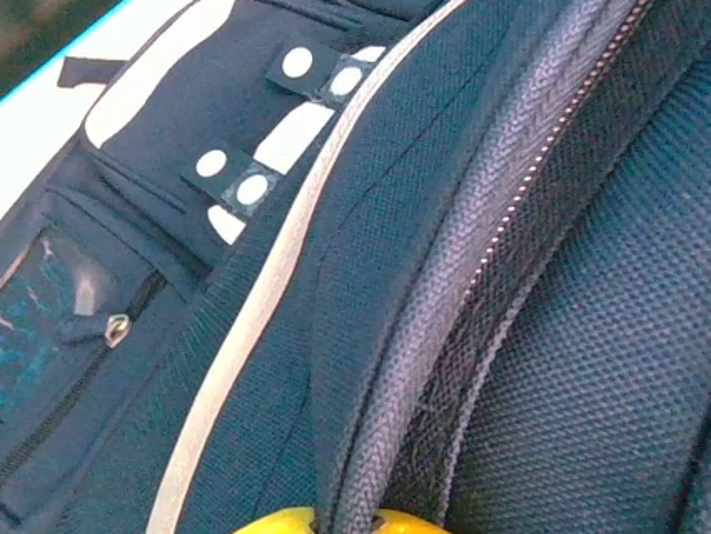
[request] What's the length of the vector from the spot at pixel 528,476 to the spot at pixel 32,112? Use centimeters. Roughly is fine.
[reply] roughly 46 cm
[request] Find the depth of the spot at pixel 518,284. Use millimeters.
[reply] roughly 85 mm
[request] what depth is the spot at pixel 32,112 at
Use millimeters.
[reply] roughly 447 mm
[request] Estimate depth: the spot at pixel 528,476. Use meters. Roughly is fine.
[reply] roughly 0.08 m
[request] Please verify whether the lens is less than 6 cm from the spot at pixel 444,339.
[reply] no
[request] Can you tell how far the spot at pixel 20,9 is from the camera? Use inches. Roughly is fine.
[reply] roughly 17 in
